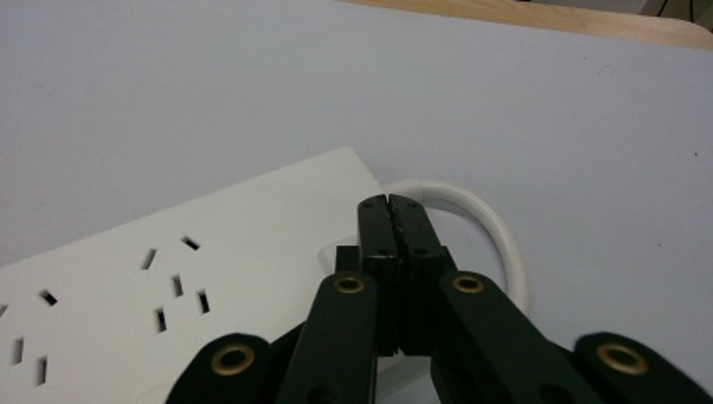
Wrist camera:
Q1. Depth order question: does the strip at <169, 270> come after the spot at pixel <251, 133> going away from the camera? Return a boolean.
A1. False

